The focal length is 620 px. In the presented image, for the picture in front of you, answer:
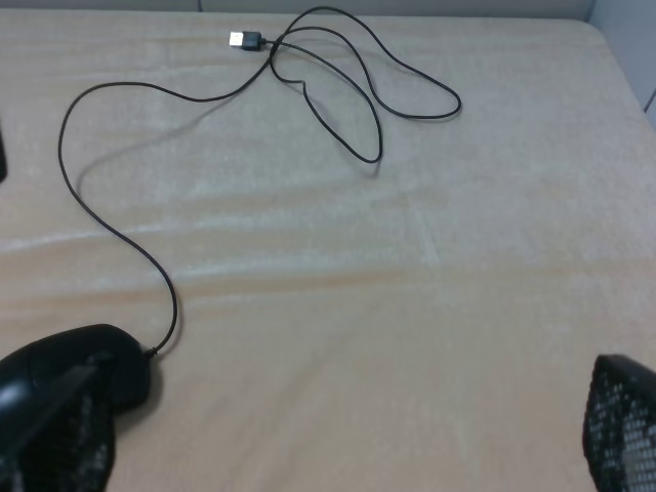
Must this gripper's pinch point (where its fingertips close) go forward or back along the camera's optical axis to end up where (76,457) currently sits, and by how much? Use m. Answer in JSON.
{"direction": "back", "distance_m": 0.019}

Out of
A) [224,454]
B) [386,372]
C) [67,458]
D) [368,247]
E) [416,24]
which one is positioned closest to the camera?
[67,458]

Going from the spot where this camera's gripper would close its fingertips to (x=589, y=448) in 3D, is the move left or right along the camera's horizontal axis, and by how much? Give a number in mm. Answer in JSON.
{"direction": "right", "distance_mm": 47}

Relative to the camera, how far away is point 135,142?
500 millimetres

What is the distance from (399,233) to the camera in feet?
1.518

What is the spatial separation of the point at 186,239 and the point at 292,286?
87 millimetres

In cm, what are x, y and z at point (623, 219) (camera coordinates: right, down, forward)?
(23.2, -2.4, 48.4)

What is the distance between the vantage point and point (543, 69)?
591 mm

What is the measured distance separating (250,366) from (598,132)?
14.46 inches

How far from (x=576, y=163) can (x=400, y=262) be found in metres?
0.189

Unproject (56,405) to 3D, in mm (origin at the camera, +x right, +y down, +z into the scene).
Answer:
(-42, 24, 97)

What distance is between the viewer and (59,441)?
3.75 inches

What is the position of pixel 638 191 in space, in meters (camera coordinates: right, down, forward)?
(0.253, -0.048, 0.504)

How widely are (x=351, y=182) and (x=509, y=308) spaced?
0.154 meters

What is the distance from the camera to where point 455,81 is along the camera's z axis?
0.572 m

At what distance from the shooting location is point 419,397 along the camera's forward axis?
15.16 inches

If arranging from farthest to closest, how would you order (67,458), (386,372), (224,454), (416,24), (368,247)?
(416,24)
(368,247)
(386,372)
(224,454)
(67,458)

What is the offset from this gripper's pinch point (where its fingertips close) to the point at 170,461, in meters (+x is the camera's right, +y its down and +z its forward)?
(-0.093, 0.090, 0.235)

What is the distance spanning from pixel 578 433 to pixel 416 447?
10.0cm

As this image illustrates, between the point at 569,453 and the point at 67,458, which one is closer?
the point at 67,458

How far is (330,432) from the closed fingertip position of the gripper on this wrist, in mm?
261

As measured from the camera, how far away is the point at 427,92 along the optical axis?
1.839ft

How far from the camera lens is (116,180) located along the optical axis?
1.561 feet

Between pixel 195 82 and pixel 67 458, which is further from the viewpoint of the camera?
pixel 195 82

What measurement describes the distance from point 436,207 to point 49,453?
0.413 m

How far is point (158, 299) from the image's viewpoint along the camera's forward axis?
0.417m

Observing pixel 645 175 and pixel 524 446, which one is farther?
pixel 645 175
